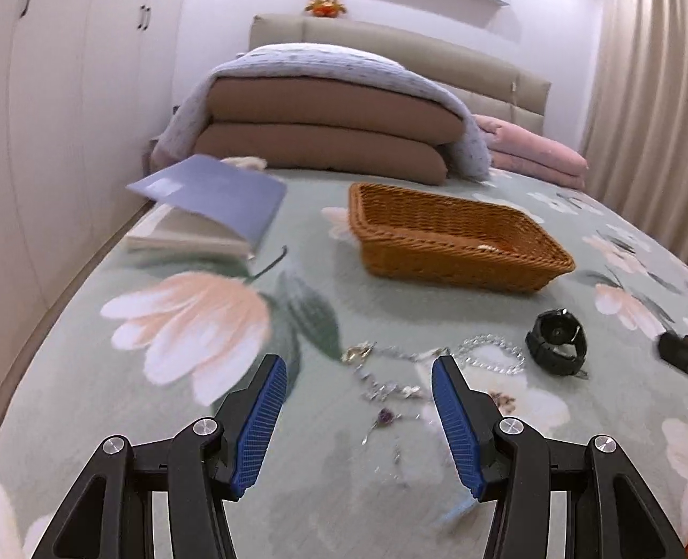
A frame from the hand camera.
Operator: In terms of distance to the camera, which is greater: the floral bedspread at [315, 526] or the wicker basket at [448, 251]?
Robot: wicker basket
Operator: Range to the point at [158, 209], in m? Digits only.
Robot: 0.442
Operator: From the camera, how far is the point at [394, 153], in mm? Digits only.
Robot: 747
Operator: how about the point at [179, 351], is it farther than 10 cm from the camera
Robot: yes
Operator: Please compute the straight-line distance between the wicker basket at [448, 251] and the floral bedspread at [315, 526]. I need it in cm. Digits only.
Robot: 27.0
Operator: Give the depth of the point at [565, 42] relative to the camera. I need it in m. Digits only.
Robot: 1.561
